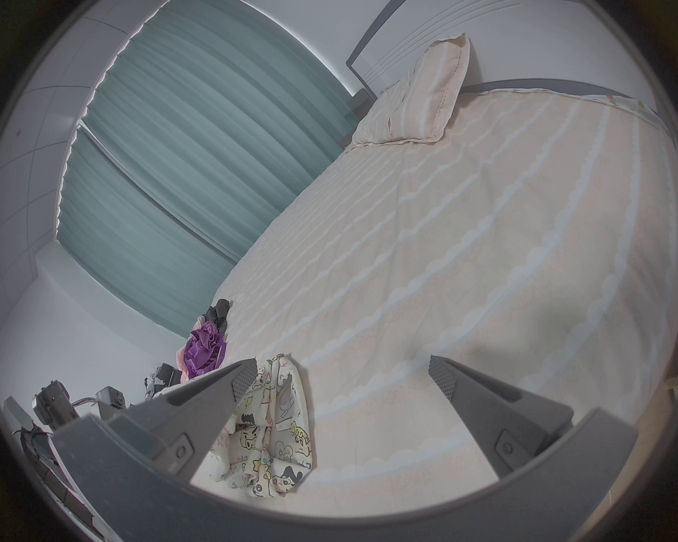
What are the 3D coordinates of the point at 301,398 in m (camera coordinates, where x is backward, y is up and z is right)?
(-0.194, -0.156, -0.046)

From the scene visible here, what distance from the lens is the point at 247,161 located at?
1.21 m

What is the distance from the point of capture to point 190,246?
4.676 feet

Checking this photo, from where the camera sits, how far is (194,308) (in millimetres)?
1784

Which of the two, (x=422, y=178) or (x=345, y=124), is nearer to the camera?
(x=422, y=178)

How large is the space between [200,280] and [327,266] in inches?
75.09

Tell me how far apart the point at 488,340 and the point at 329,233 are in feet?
1.26

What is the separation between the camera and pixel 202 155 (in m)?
1.07

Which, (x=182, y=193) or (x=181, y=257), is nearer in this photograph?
(x=182, y=193)

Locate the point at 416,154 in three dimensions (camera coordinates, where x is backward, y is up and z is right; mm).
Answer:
(-375, 282, 189)

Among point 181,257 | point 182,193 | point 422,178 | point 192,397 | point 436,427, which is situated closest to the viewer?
point 192,397

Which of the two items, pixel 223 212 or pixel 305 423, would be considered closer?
pixel 305 423

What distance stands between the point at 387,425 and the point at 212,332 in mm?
661

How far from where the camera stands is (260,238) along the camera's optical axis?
1.25 metres

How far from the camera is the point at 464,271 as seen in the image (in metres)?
0.17

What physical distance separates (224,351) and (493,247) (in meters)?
0.70

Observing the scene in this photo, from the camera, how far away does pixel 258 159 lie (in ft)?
4.02

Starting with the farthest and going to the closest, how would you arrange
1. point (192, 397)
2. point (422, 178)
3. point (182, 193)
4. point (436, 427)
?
1. point (182, 193)
2. point (422, 178)
3. point (436, 427)
4. point (192, 397)

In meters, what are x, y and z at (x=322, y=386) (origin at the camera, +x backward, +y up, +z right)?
(-0.207, -0.145, -0.020)

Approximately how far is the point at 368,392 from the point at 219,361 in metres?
0.54

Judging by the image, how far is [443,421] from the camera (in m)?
0.11

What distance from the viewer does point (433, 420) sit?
0.369 feet

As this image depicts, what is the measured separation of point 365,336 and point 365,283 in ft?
0.26
